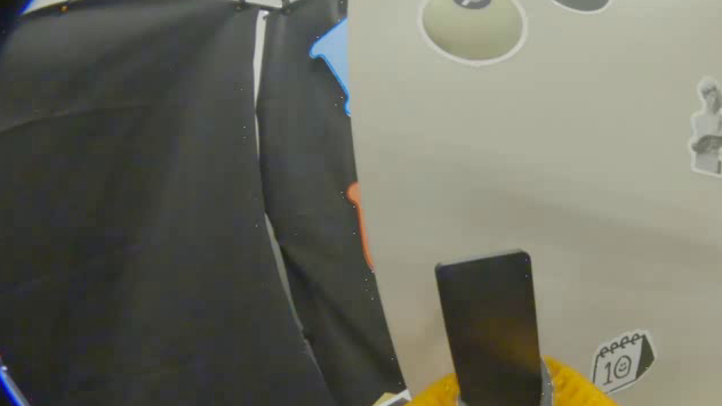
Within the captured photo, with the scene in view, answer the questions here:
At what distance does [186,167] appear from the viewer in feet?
2.95

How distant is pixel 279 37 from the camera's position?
103.8 cm

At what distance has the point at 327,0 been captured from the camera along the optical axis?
3.144 ft

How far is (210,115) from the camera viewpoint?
95.5 centimetres

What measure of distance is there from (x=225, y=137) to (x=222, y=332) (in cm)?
56.9

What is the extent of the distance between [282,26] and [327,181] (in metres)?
0.60

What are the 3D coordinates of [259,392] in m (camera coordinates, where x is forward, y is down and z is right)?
(0.879, 0.559, -0.326)

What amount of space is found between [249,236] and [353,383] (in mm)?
527

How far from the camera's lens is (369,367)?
0.88 metres

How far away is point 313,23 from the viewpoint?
97.6 centimetres

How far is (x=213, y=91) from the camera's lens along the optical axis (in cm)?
96.3

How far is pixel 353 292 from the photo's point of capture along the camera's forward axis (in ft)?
2.92

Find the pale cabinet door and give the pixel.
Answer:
[592, 148]

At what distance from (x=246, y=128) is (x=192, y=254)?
413 millimetres

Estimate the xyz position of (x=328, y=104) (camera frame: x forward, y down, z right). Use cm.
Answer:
(93.1, -28.4, -9.7)
